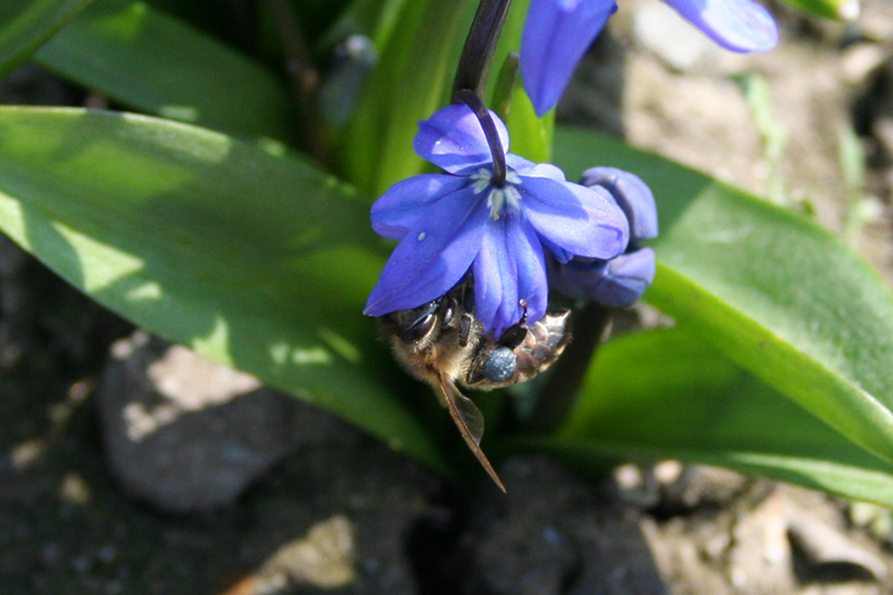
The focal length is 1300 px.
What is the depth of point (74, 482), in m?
0.160
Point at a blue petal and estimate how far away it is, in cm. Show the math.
Position in the image: (432, 254)
Edge pixels: (377, 315), (480, 200)
Size in the image = √((480 − 377)² + (315 − 200)²) = 154 px
Real size ≈ 1.2 cm
Depth = focal length × real size / size in the image = 1300 × 1.2 / 154 = 10.1 cm
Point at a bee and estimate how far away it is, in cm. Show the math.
Position in the image: (471, 354)
Edge pixels: (389, 340), (552, 363)
Size in the image = √((552 − 389)² + (363 − 340)²) = 165 px
Real size ≈ 1.4 cm
Depth = focal length × real size / size in the image = 1300 × 1.4 / 165 = 11.0 cm
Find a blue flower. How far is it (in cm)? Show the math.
Position in the image: (485, 224)
Edge pixels: (372, 228), (625, 221)
Size in the image = √((625 − 372)² + (228 − 221)²) = 253 px
Real size ≈ 1.9 cm
Depth = focal length × real size / size in the image = 1300 × 1.9 / 253 = 9.8 cm
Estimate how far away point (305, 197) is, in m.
0.130
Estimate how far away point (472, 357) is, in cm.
11.1
